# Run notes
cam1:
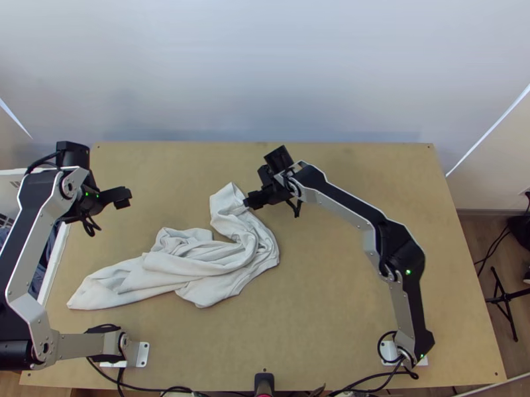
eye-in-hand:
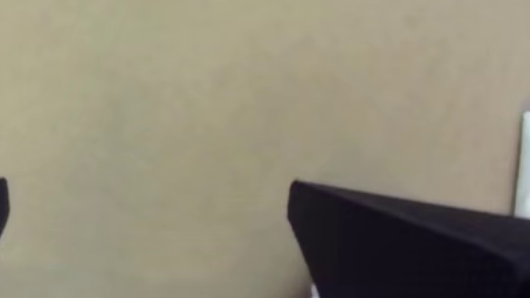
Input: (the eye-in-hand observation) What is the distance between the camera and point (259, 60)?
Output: 28.0cm
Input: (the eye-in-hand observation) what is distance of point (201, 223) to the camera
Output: 27.0cm
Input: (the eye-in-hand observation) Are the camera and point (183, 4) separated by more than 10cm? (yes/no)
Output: yes
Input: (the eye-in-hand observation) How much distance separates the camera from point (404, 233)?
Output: 7.5cm
